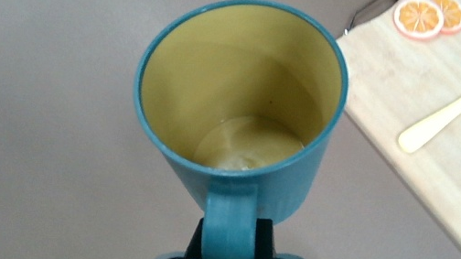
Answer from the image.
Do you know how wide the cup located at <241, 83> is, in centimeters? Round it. About 7 centimeters.
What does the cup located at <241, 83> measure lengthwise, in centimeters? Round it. About 10 centimeters.
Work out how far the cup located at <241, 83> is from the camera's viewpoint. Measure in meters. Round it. About 0.19 meters.
